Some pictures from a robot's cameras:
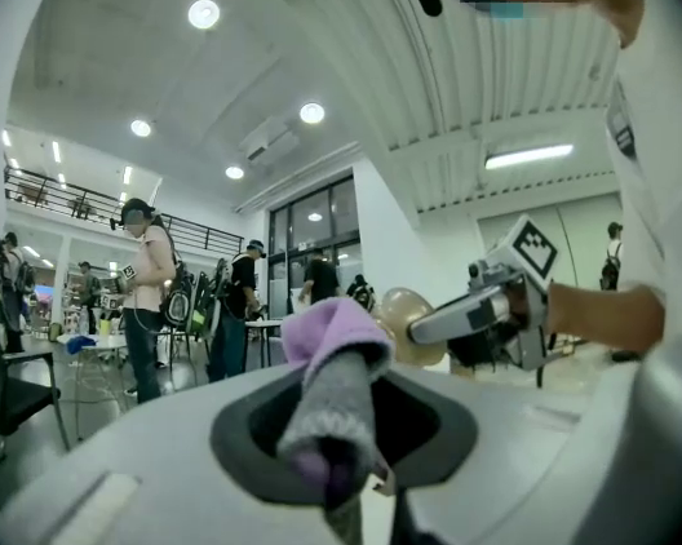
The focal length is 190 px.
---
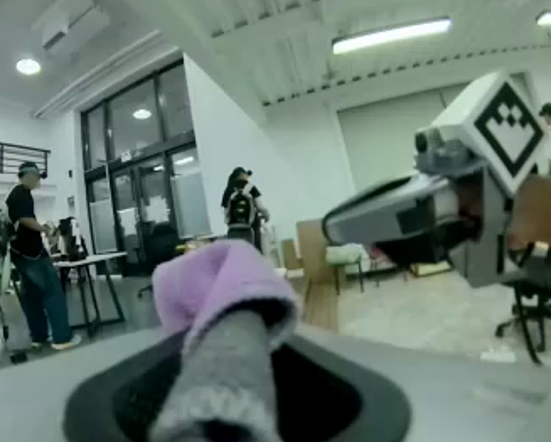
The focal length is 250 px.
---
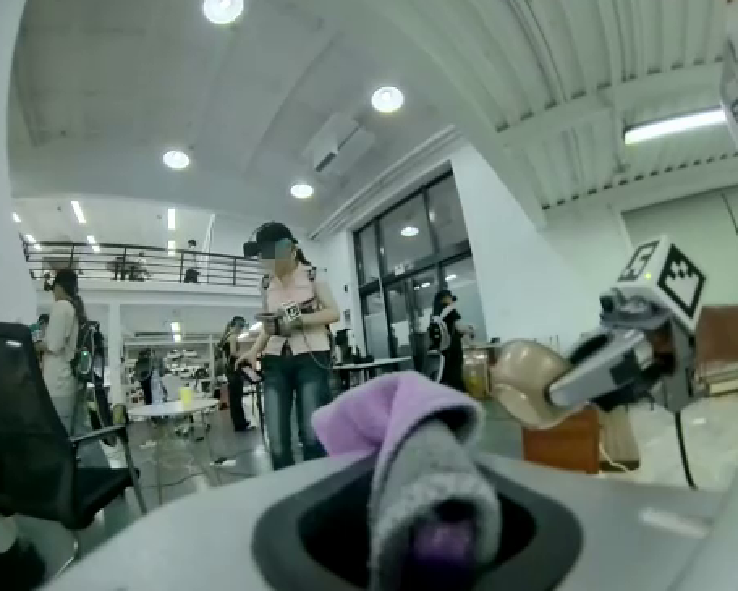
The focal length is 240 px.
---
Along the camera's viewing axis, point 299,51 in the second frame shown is 2.70 metres out.
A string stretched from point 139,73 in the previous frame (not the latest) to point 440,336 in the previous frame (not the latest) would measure 6.65 metres.
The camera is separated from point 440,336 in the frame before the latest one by 1.95 metres.
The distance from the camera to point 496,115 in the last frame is 1.79 metres.
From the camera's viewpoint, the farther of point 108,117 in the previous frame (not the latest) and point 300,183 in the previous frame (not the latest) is point 108,117 in the previous frame (not the latest).
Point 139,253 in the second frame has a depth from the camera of 5.03 metres.
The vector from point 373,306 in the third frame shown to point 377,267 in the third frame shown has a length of 1.03 metres.
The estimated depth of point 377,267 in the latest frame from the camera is 6.45 metres.
